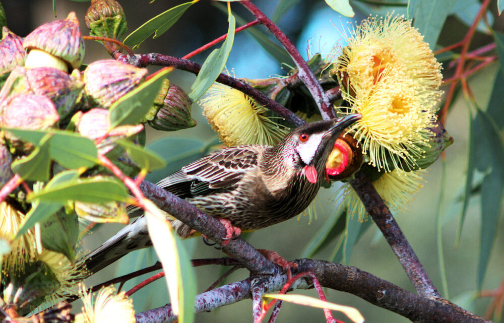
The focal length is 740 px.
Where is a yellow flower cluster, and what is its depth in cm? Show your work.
Location: (389, 90)
Endpoints: (382, 18), (400, 168)
Apparent span = sqrt((400 - 382)**2 + (168 - 18)**2) = 151 px
Actual span ~ 14.5 cm
Depth = focal length * actual span / apparent span = 740 * 14.5 / 151 = 71.1 cm
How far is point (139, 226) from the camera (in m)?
0.820
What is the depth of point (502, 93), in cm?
97.7
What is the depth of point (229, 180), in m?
0.814
